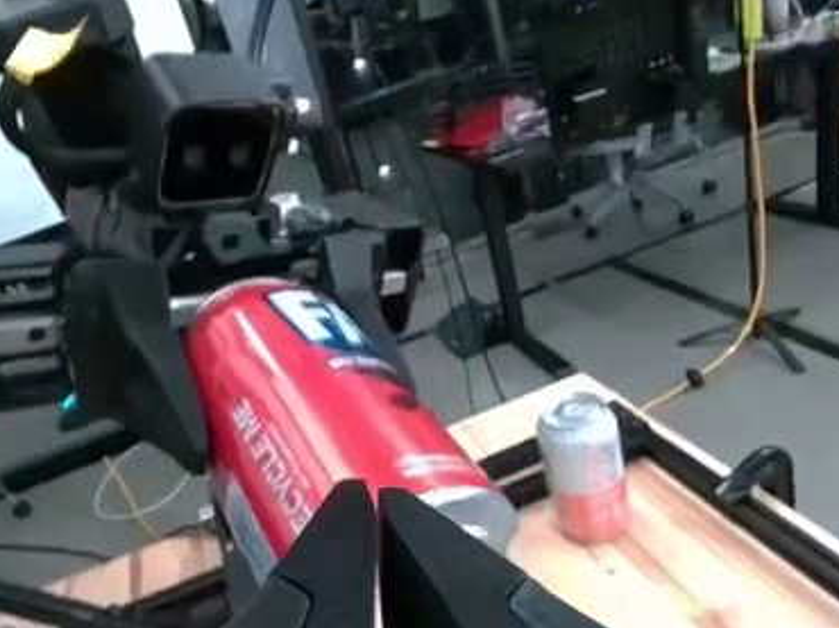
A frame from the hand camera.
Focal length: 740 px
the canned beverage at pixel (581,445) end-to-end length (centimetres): 13.2
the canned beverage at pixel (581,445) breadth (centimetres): 6.2
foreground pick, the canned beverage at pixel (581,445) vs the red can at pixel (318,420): red can
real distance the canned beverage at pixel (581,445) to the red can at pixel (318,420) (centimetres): 46.2
